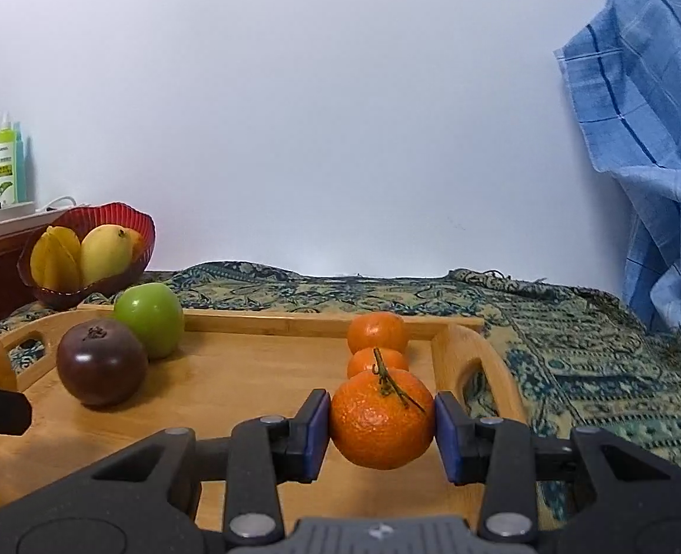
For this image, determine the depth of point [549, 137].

about 63.5 centimetres

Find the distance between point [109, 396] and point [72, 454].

about 4.9 centimetres

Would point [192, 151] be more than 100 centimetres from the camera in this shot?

no

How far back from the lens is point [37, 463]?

about 18.9 centimetres

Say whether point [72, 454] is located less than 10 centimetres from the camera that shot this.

no

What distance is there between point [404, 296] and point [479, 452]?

about 42.4 centimetres

